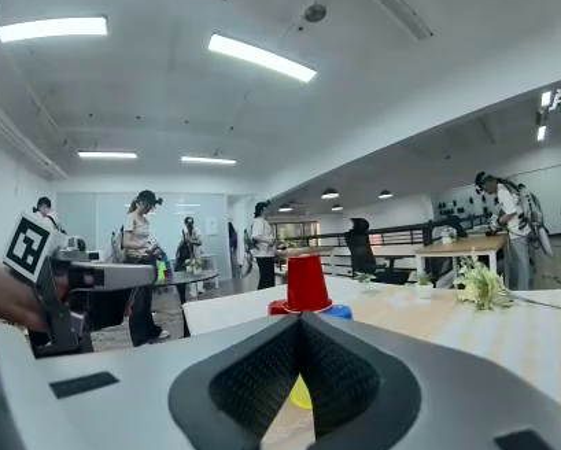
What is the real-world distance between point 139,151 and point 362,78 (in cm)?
507.9

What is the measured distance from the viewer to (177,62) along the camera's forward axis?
2527 mm

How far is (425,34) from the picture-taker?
1.698 meters

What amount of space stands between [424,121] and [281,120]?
3.052 m

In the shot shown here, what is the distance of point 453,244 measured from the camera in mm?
1732

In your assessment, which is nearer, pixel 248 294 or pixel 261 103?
pixel 248 294

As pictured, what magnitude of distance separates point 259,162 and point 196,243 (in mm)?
3177

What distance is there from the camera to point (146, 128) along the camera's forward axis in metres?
4.187

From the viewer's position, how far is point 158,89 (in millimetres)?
3064

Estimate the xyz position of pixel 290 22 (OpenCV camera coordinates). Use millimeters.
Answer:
(63, -2565, 1971)

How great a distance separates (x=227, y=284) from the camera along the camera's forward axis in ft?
15.720

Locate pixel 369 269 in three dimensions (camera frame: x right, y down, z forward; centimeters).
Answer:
(96.9, 50.0, 213.3)

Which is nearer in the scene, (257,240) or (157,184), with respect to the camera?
(257,240)

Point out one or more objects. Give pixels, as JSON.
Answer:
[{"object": "red cup", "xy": [306, 281]}]

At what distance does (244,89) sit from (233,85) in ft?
0.716

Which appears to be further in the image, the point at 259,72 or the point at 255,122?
the point at 255,122

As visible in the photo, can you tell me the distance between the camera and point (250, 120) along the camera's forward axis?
4.288 m

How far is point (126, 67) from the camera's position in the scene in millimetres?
2403
